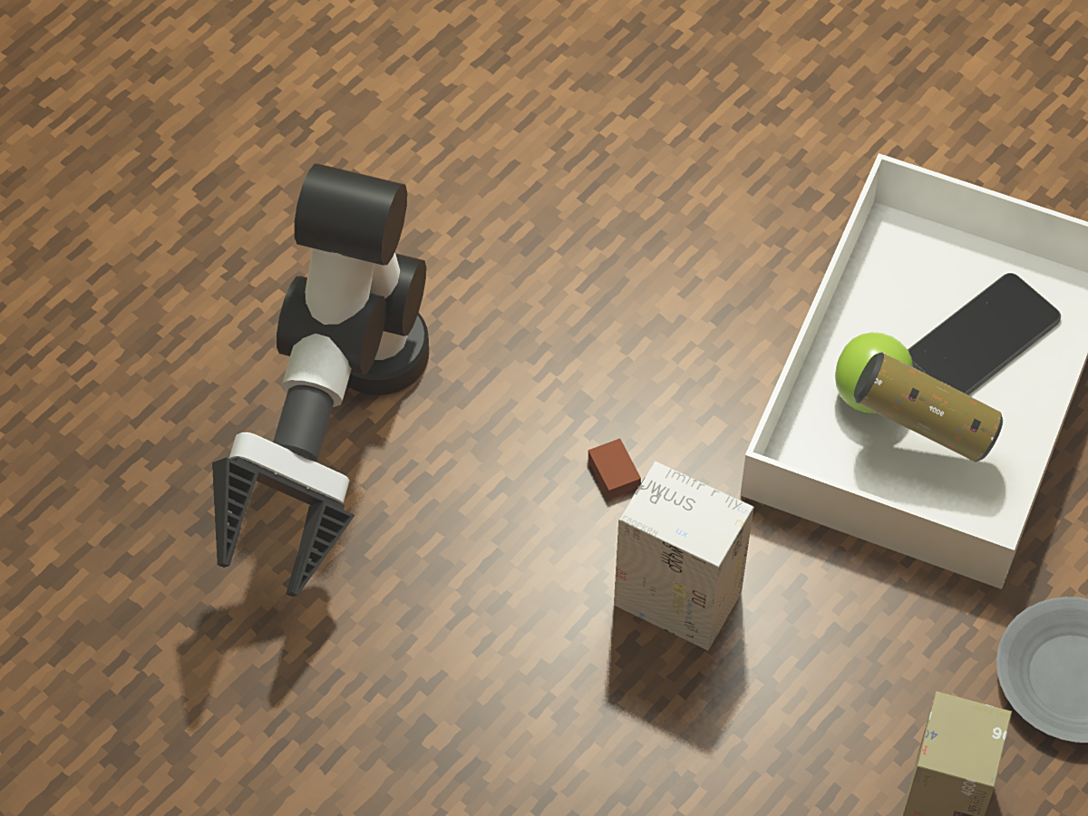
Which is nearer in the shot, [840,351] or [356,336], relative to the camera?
[356,336]

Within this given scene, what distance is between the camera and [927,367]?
8.565 feet

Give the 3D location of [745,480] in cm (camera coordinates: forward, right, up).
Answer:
(252.0, 19.0, -6.9)

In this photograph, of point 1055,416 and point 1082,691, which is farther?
point 1055,416

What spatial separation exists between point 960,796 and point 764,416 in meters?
0.420

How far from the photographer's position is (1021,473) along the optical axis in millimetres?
2557

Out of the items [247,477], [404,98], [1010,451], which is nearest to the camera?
[247,477]

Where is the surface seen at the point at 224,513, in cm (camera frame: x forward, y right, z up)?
(234.6, -28.0, -9.2)

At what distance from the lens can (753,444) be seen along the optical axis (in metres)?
2.488

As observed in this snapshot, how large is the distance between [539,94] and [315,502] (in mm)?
604

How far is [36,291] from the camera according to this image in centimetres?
266.6

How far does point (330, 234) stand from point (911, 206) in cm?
67.0

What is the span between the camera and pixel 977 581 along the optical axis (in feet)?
8.195

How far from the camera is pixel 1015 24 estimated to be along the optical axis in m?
2.856

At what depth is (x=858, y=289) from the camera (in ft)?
8.757

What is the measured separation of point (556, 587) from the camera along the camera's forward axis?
249.3 centimetres

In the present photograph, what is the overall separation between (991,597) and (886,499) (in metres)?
0.138
